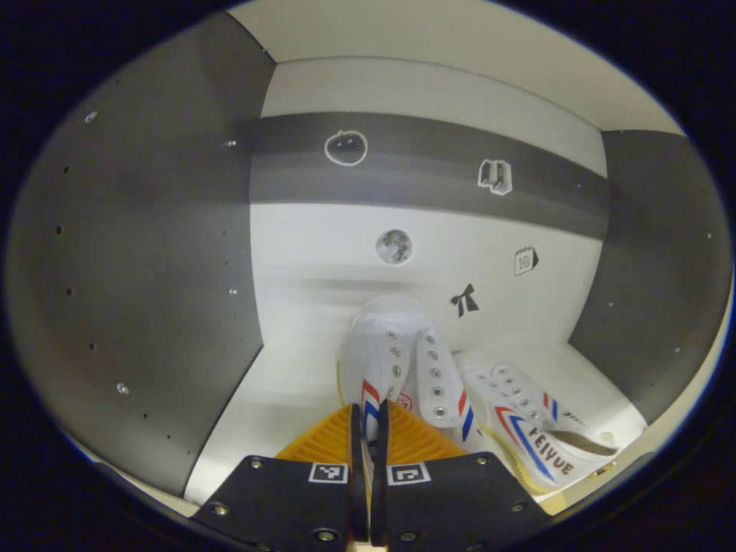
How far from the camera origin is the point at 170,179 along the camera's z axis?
0.110 metres

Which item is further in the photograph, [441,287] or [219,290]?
[441,287]

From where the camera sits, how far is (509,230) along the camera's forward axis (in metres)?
0.257

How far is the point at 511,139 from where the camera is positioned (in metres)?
0.210

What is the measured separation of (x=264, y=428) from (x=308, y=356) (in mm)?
131

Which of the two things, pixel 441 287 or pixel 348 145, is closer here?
pixel 348 145

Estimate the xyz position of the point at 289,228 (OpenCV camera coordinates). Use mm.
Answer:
(-87, -59, 256)

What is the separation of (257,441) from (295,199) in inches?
11.08

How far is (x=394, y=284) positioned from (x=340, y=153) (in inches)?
6.99

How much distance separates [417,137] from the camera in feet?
0.710

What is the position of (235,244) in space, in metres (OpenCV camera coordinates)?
(-0.137, -0.037, 0.226)

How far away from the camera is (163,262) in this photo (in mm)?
120

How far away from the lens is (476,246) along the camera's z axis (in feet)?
0.871

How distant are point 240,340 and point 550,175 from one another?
44.7 cm

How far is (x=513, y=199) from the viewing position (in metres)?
0.241

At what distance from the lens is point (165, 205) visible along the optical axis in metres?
0.113

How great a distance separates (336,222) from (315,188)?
4.8 centimetres

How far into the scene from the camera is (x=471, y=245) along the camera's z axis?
0.266 metres

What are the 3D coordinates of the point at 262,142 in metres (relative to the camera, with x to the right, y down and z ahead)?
(-0.115, -0.168, 0.214)

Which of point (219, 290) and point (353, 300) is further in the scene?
point (353, 300)

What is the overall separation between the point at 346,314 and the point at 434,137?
0.844 ft
